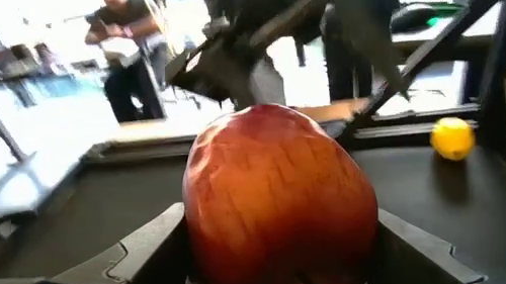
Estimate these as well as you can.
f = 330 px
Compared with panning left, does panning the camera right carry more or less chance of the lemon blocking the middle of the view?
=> more
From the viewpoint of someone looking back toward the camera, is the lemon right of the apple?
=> no
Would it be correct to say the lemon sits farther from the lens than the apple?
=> yes
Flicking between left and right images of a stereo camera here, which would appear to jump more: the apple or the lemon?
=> the apple
